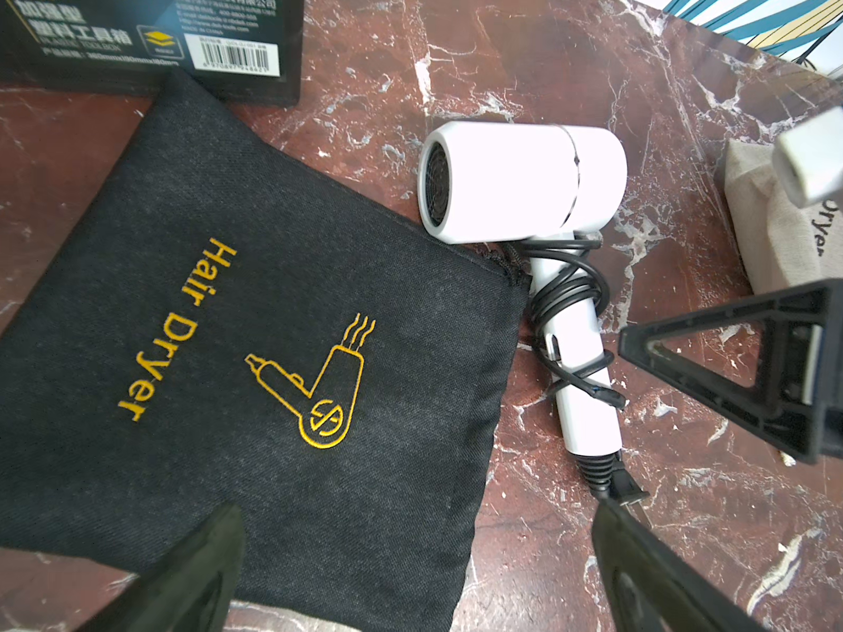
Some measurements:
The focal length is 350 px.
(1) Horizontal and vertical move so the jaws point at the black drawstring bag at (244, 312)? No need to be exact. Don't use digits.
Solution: Left by four inches / up by zero inches
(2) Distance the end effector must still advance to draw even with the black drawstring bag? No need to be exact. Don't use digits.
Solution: Four inches
